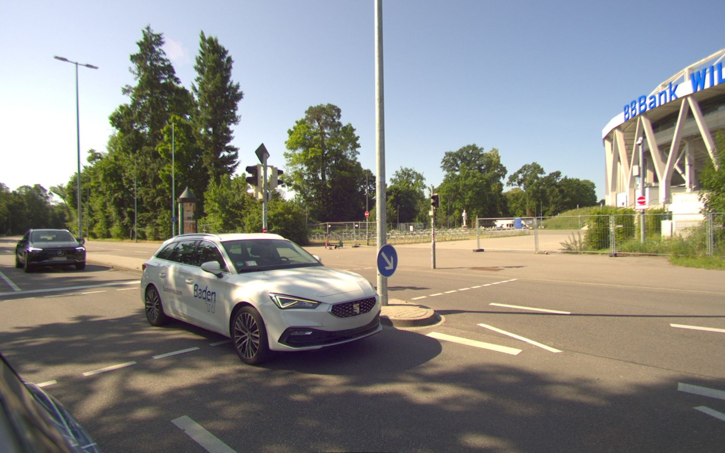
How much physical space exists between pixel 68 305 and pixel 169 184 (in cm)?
4484

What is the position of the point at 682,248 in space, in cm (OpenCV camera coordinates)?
(1404, 99, 1627)

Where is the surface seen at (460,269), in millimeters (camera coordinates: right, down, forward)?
(4298, 1790, 15716)

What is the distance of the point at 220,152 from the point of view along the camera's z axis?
45.4 meters

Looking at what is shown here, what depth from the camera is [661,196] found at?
64762mm

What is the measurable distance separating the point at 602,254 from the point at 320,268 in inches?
755

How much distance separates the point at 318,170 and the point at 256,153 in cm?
5700

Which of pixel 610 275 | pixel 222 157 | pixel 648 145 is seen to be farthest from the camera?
pixel 648 145

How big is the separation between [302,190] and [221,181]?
84.4 ft

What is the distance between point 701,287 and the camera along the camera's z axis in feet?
33.0

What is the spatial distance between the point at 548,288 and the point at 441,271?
5.23m

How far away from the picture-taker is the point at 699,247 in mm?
16158

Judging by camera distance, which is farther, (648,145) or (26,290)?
(648,145)

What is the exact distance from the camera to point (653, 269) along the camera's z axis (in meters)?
13.7

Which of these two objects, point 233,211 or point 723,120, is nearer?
point 233,211

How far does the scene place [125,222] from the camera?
59250mm

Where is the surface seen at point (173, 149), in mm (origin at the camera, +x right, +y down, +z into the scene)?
(-23165, -9270, 47475)

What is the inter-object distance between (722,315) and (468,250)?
17.5m

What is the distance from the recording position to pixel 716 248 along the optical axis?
15.7 m

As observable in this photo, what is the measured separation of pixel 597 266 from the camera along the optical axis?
14957 mm

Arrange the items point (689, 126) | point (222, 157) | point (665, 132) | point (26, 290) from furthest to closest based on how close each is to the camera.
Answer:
point (665, 132)
point (689, 126)
point (222, 157)
point (26, 290)

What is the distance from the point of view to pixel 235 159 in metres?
45.5

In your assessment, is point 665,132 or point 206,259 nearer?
point 206,259
